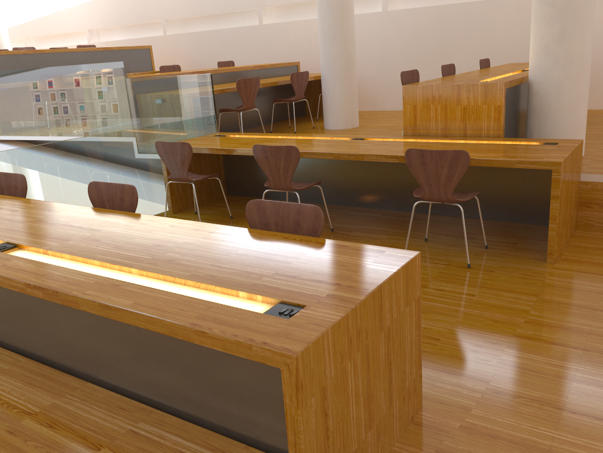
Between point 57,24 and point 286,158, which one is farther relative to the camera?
point 57,24

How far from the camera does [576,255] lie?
3.37 meters

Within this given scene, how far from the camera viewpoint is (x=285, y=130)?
274 inches

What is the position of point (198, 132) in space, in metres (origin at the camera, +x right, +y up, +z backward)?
(-0.95, 0.87, -5.25)

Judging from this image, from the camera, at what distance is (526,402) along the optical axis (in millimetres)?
2047

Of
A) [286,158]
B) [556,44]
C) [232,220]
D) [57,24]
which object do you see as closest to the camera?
[286,158]

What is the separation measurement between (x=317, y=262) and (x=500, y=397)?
2.91 ft

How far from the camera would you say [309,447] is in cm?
140

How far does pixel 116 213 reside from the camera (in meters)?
2.70

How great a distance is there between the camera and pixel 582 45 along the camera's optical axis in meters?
4.00

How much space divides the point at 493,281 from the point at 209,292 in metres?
1.90

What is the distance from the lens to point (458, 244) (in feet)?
12.2

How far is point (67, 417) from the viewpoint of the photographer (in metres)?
1.67

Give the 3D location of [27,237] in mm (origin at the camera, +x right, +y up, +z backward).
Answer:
(-1161, -49, -2404)

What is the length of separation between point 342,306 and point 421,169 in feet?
6.37

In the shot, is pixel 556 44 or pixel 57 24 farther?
pixel 57 24

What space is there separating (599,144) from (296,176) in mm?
2572

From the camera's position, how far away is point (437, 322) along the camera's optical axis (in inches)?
106

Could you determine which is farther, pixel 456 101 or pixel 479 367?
pixel 456 101

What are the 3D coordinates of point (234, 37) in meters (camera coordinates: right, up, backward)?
(-1.12, 3.16, -9.51)

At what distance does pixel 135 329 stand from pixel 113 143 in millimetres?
3238

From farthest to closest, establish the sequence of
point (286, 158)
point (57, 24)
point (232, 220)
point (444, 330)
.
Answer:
point (57, 24) > point (232, 220) > point (286, 158) > point (444, 330)

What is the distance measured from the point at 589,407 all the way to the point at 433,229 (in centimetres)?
214
